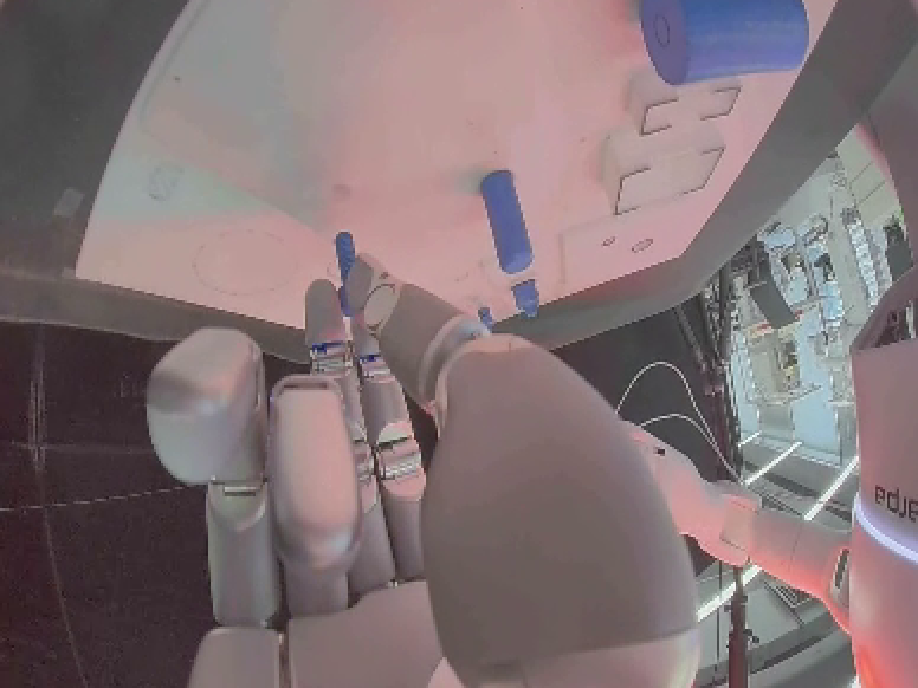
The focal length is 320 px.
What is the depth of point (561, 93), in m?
0.11
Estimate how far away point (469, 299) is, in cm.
30.7
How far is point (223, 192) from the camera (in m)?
0.11
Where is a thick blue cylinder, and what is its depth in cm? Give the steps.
Location: (505, 213)
Opposite edges: (494, 174), (519, 270)
Size in the image = sqrt((519 - 494)^2 + (270 - 174)^2) = 99 px
Real size: about 4.2 cm
Depth = focal length * real size / size in the image = 320 * 4.2 / 99 = 13.6 cm
